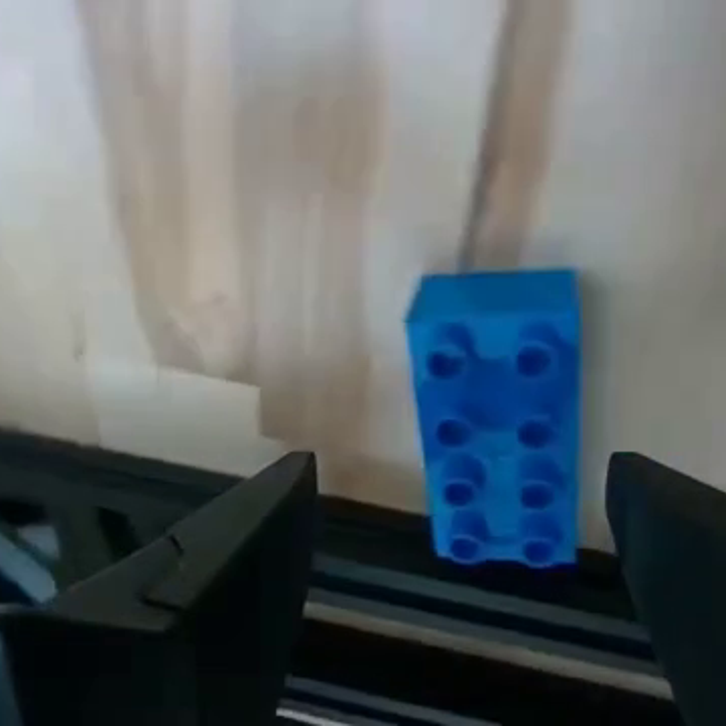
How much does the wrist need to advance for the fingertips to be even with the blue block? About 22 mm
Give the up/down error between the gripper's forward axis and the blue block, measured in the wrist camera view. Up by 3 mm
lateral delta fingertips to the blue block Right by 10 mm
